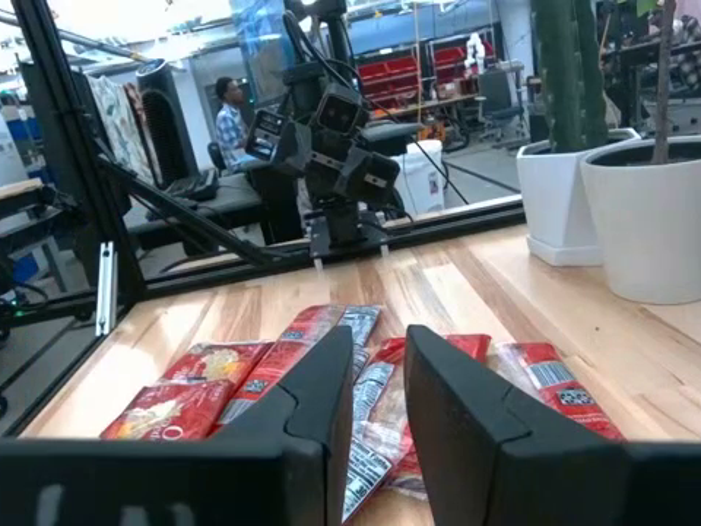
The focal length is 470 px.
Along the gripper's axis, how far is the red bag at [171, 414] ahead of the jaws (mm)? Around 247 millimeters to go.
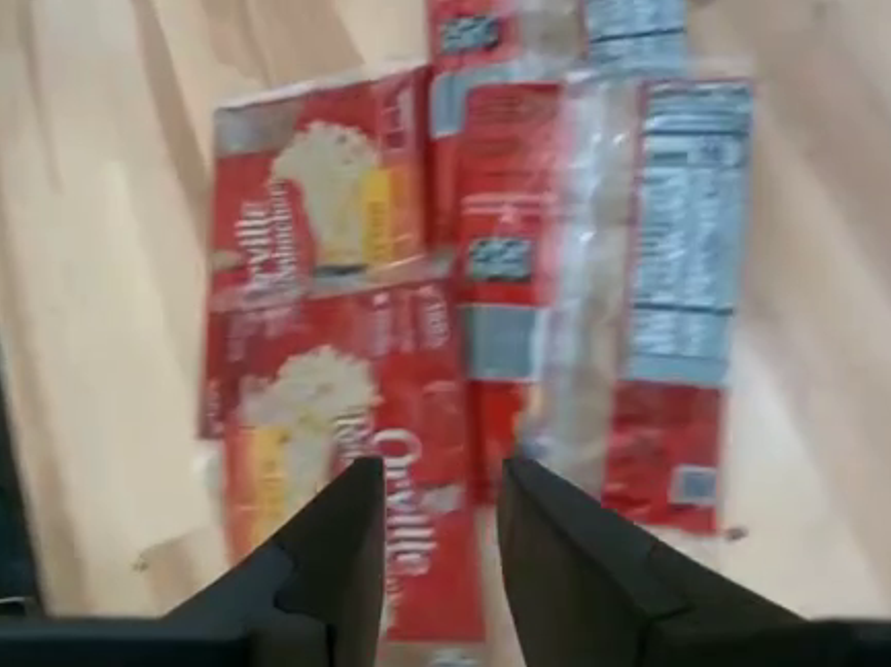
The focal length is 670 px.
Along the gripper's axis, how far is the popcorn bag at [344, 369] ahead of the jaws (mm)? Around 160 millimeters to go.
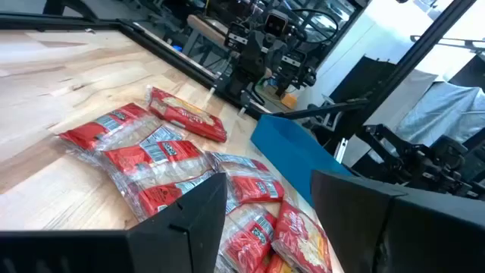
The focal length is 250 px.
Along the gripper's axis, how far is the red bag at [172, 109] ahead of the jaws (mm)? Around 302 millimeters to go.
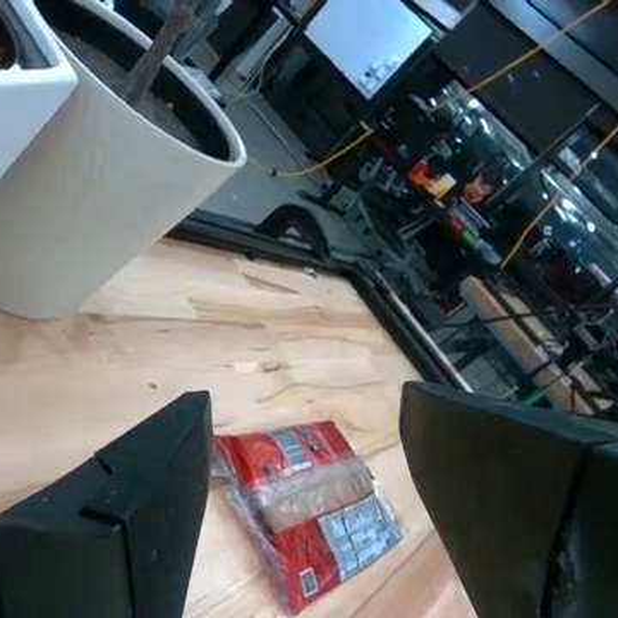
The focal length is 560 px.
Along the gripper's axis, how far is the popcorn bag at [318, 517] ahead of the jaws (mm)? Around 172 millimeters to go.
